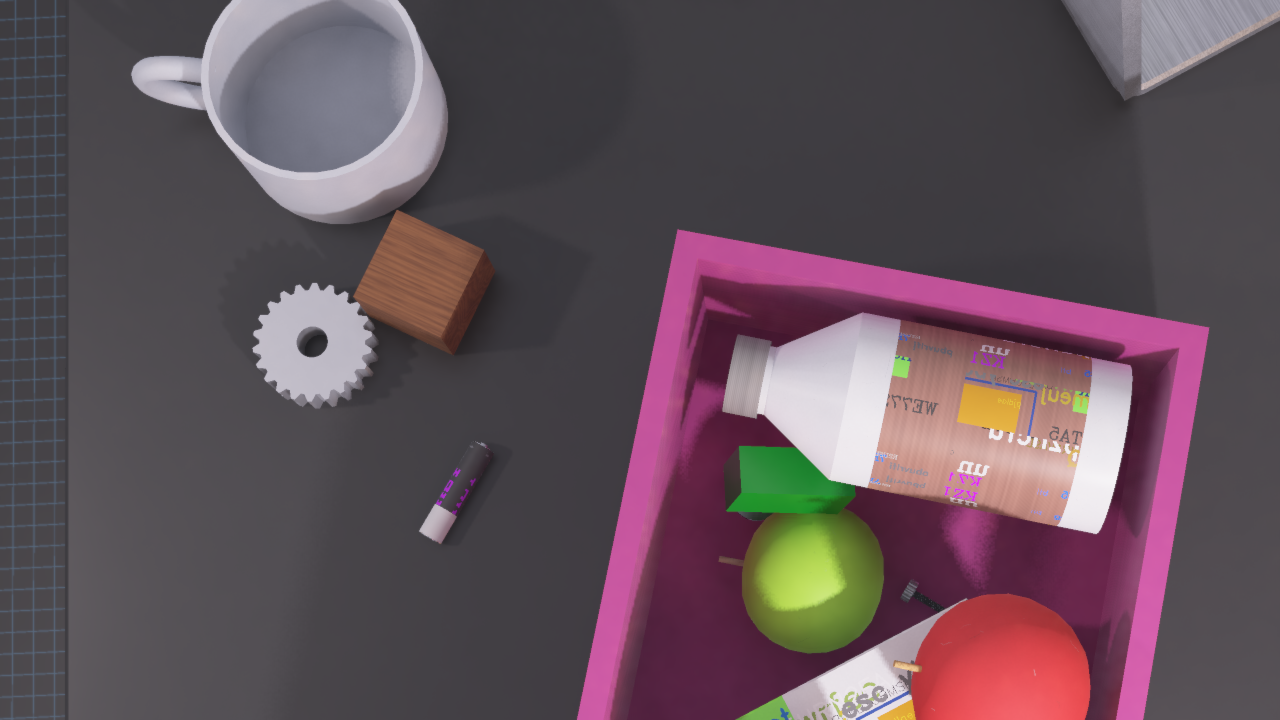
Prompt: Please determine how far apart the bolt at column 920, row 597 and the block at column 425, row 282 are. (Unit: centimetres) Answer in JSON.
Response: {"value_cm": 23.9}

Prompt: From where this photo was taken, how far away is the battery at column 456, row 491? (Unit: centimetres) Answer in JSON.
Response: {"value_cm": 107.5}

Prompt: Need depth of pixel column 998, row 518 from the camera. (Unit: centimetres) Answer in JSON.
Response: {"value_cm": 106.7}

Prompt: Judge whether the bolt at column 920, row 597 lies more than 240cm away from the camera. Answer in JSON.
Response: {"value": false}

